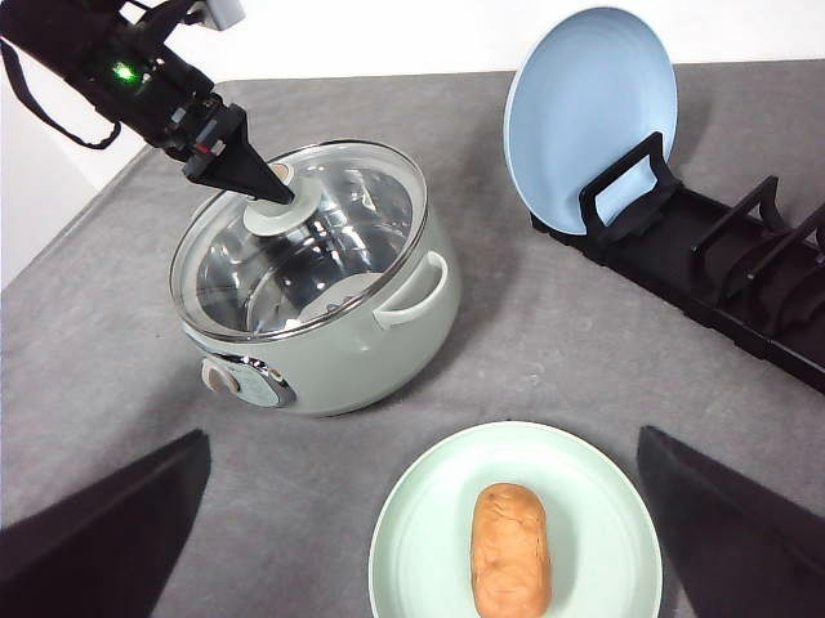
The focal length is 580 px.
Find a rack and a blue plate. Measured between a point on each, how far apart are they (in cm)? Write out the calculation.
Rack: pixel (712, 260), depth ≈ 51.4 cm
Blue plate: pixel (594, 89), depth ≈ 54.6 cm
Difference in the image plane ≈ 18.7 cm
Depth difference = 54.6 - 51.4 = 3.2 cm
Straight-line distance = √(difference in the image plane² + depth difference²) = √(18.7² + 3.2²) = 19.0 cm
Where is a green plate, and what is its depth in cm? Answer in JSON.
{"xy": [606, 556], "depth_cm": 39.9}
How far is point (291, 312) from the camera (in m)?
0.593
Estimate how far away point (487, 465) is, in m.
0.460
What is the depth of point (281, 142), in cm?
87.8
